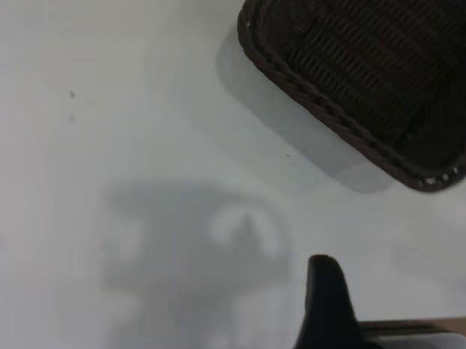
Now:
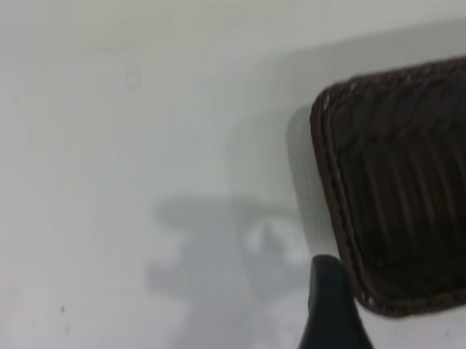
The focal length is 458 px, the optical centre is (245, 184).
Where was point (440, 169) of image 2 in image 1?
out of view
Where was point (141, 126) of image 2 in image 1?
out of view
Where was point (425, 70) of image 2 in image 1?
out of view
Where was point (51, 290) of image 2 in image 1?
[65, 68]
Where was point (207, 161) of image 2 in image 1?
out of view
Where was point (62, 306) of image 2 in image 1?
[75, 88]
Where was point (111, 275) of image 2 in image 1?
[134, 68]
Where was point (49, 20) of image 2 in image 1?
out of view
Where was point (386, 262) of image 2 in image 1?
[428, 114]
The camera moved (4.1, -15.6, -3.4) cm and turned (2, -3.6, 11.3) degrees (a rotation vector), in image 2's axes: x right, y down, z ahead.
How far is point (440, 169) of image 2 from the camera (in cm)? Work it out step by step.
In image 1: out of view, so can't triangulate
Estimated depth ~ 45.5 cm
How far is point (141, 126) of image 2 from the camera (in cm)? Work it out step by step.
In image 1: out of view, so can't triangulate
Estimated depth ~ 46.0 cm
